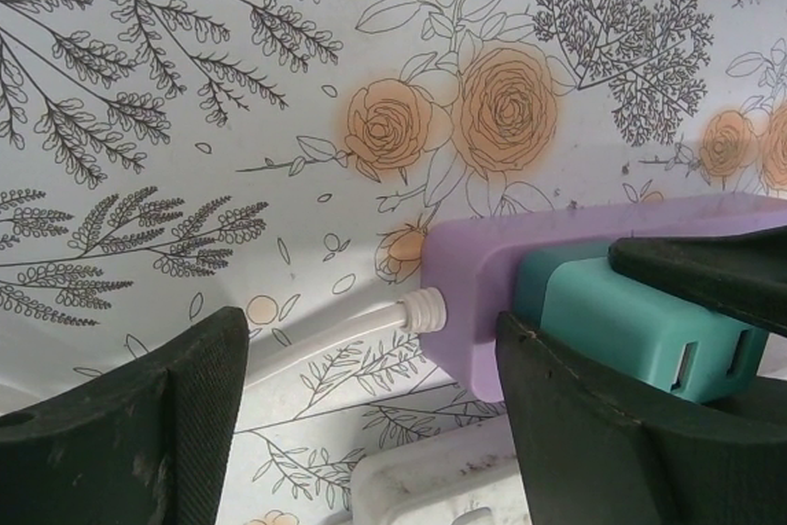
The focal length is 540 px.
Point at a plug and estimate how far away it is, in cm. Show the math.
Pixel: (617, 323)
Edge pixels: (546, 285), (752, 378)
Span in pixels = √((752 - 546)² + (378 - 285)²) = 226 px
Physical span ≈ 5.0 cm
Depth = focal length × physical span / span in pixels = 540 × 5.0 / 226 = 11.9 cm
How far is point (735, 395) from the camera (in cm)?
12.3
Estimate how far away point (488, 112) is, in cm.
17.0
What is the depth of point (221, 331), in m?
0.123
